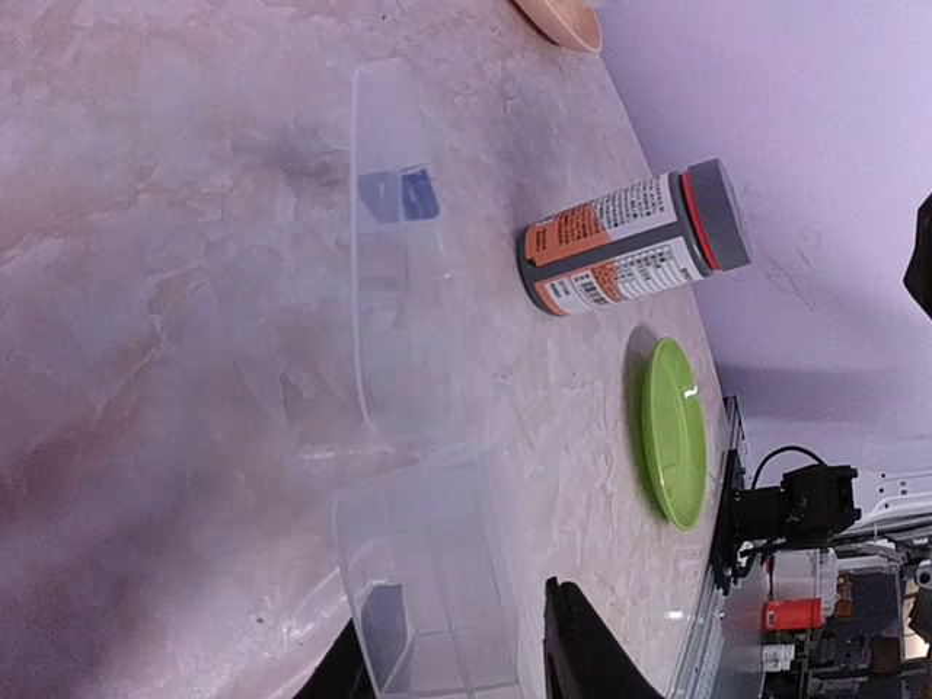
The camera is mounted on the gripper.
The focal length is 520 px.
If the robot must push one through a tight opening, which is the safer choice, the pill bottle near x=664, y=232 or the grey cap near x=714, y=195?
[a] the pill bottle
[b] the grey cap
b

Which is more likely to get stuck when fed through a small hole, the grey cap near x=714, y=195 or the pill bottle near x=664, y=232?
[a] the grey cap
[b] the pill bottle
b

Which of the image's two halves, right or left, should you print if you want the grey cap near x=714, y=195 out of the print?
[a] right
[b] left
b

